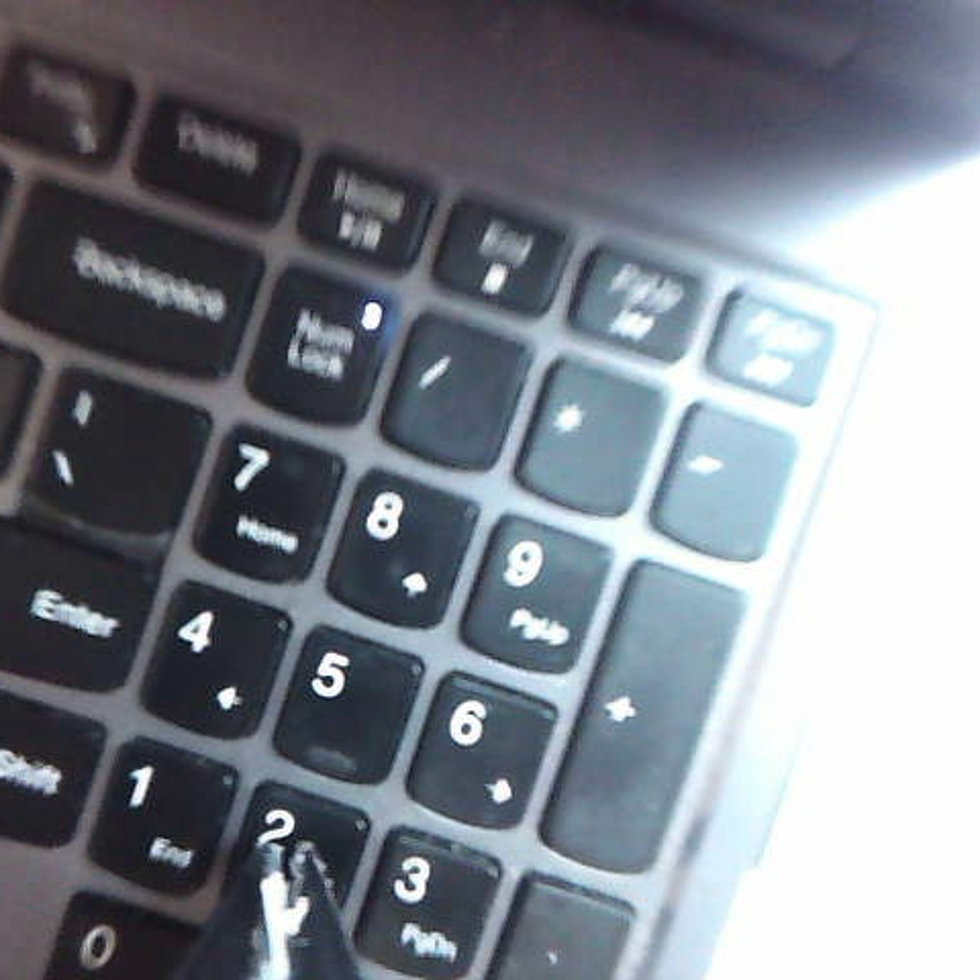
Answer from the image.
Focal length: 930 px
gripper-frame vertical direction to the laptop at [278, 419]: Up.
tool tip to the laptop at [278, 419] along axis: 0.028 m.
